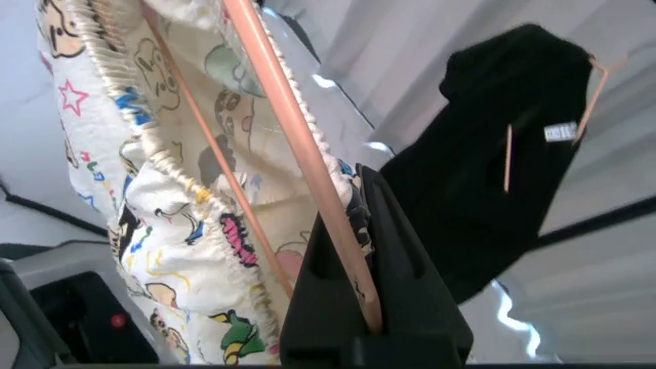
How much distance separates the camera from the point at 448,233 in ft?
1.502

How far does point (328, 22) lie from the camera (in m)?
1.621

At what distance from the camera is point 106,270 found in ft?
2.506

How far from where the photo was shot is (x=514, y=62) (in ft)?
1.661

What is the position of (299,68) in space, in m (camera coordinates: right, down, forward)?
(-0.129, -0.605, 1.703)

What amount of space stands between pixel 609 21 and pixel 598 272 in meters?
0.848

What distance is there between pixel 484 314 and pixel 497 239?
1.287m

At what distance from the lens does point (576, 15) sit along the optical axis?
93.3 centimetres

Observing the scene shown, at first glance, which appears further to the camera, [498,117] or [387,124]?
[387,124]

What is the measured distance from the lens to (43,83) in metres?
1.153

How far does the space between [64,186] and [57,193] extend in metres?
0.028

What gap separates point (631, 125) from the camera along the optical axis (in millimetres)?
946

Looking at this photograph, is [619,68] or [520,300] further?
[520,300]

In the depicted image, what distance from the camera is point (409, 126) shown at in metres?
1.554

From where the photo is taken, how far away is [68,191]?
3.400ft

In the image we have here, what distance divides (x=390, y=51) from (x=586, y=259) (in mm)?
1118

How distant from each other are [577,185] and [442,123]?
0.806 m

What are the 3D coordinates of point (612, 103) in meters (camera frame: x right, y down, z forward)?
(0.840, -0.243, 0.955)

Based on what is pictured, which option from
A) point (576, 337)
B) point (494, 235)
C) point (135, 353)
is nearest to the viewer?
point (494, 235)

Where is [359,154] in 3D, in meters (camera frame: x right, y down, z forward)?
(0.165, -0.152, 1.602)

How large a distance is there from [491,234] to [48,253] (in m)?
0.882

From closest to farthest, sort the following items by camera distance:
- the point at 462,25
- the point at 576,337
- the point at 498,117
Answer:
the point at 498,117
the point at 462,25
the point at 576,337

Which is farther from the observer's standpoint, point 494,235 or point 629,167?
point 629,167
